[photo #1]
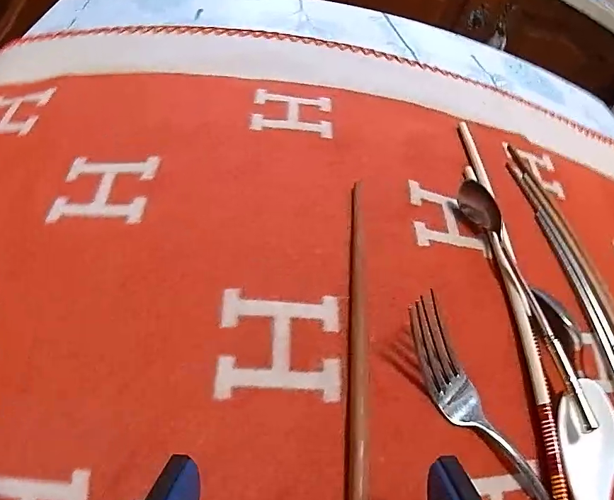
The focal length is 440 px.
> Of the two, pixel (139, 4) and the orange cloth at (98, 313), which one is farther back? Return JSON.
{"estimate": "pixel (139, 4)"}
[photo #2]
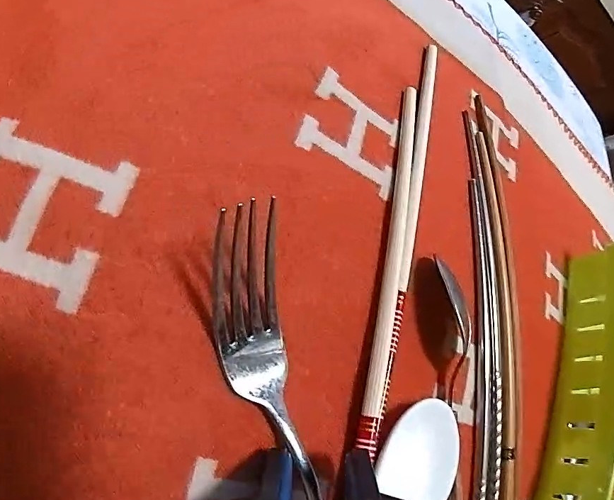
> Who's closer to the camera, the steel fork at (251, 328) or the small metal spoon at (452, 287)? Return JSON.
{"estimate": "steel fork"}
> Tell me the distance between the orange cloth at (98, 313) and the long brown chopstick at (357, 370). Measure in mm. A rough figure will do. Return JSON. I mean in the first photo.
{"estimate_mm": 102}
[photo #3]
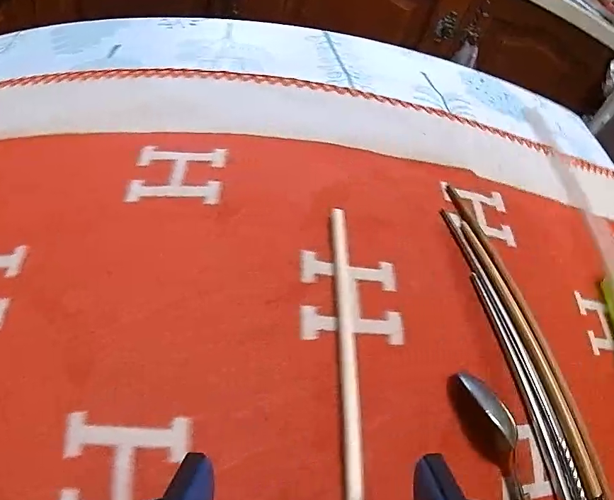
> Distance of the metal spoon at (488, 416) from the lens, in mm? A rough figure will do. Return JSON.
{"estimate_mm": 154}
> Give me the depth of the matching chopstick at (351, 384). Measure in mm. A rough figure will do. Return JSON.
{"estimate_mm": 164}
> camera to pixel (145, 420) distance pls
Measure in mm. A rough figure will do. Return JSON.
{"estimate_mm": 140}
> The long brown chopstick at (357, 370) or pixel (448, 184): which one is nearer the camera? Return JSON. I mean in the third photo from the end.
{"estimate": "long brown chopstick at (357, 370)"}
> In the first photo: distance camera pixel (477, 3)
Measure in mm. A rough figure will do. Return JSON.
{"estimate_mm": 684}
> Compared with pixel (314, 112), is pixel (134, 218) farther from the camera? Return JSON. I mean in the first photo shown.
{"estimate": false}
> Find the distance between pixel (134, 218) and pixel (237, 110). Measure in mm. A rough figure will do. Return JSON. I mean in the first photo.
{"estimate_mm": 97}
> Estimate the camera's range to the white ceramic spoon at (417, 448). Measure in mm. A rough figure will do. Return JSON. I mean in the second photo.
{"estimate_mm": 136}
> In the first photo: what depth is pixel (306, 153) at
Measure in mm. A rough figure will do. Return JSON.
{"estimate_mm": 231}
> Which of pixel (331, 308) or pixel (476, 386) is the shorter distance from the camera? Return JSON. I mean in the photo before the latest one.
{"estimate": "pixel (331, 308)"}
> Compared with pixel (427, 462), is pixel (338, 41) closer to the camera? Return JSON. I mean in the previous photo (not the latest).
{"estimate": false}
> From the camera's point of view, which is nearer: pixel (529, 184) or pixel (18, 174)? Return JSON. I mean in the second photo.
{"estimate": "pixel (18, 174)"}
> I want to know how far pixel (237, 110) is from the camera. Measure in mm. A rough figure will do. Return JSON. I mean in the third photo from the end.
{"estimate_mm": 244}
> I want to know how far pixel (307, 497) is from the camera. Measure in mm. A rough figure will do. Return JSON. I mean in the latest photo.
{"estimate_mm": 134}
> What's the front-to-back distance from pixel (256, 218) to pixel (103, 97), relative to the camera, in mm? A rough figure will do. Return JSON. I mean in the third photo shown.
{"estimate_mm": 45}
